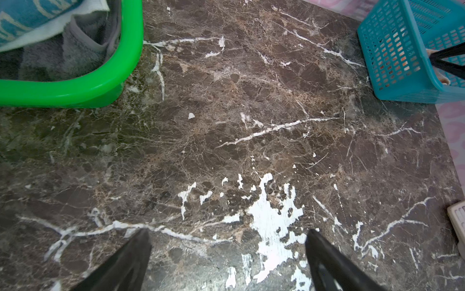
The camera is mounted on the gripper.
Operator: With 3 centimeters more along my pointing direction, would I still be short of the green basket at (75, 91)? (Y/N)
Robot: Y
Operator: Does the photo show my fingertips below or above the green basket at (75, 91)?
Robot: The fingertips appear below the green basket at (75, 91) in the photo.
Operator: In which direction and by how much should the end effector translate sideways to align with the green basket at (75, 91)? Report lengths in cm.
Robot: 10.6 centimeters to the left, roughly.
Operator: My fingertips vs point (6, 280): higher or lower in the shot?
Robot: The fingertips are higher in the shot.
